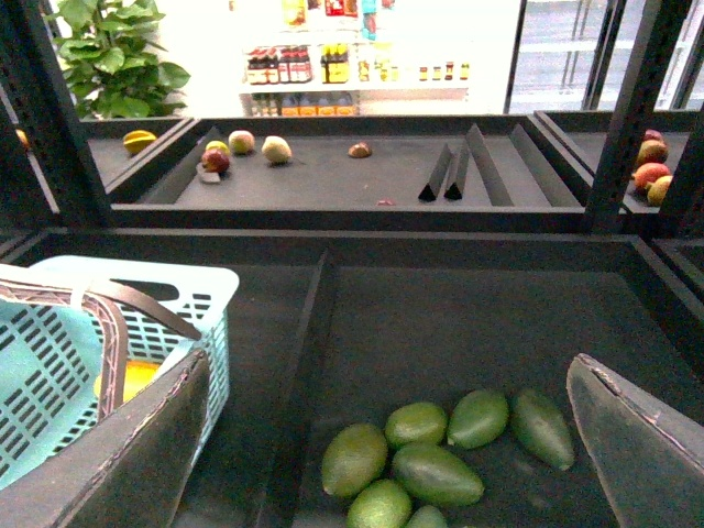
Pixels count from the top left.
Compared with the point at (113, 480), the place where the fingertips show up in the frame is higher.
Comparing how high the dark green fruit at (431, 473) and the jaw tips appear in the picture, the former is lower.
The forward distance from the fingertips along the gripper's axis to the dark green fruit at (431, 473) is 218 millimeters.
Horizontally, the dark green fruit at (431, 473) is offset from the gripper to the right.
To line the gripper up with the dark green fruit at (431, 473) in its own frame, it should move 76 millimeters right and 351 millimeters down.
